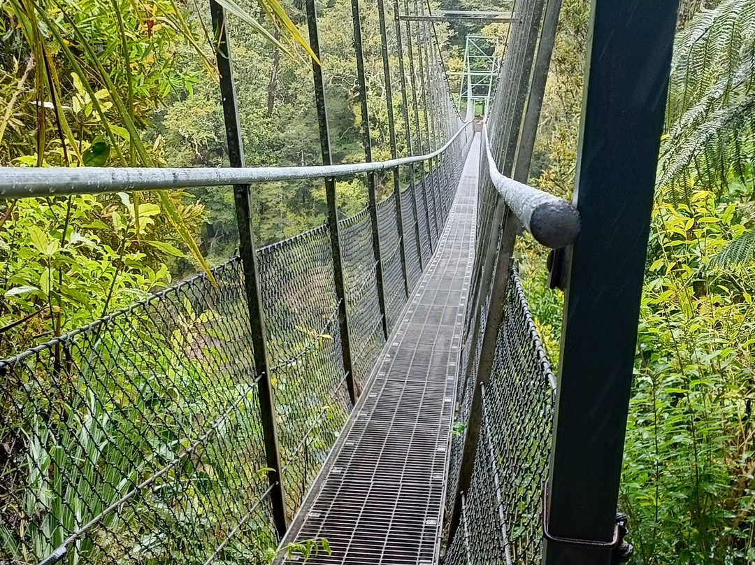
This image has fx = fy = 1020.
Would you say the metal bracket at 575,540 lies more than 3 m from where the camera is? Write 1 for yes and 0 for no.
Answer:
0
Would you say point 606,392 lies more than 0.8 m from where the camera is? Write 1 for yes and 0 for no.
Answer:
1
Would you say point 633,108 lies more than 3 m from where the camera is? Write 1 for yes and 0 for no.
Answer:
0
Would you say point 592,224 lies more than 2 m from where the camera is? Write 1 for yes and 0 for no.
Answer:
0
